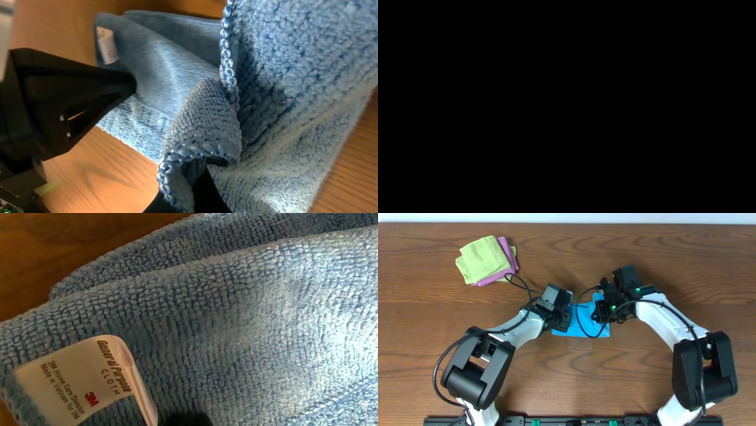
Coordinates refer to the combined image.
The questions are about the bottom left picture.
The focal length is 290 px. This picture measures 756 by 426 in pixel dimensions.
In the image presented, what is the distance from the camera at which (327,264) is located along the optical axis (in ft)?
0.297

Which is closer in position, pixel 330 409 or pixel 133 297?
pixel 133 297

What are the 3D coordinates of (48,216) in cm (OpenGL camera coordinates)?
(-4.3, 3.1, -8.9)

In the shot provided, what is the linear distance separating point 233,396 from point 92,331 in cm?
4.6

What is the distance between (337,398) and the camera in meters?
0.102

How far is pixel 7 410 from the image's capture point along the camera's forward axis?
8.7 cm

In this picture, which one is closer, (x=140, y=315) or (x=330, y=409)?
(x=140, y=315)

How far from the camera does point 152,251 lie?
9.2 cm

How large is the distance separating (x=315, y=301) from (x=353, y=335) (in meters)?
0.019

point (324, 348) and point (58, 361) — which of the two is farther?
point (324, 348)

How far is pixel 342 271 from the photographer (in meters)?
0.092

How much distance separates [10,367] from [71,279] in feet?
0.096

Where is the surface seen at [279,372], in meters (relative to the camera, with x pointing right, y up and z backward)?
(0.029, -0.017, -0.092)

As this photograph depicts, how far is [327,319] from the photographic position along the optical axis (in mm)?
94

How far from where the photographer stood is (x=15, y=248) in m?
0.087

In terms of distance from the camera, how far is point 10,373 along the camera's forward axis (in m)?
0.073

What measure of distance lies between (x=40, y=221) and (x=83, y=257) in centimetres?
1.6
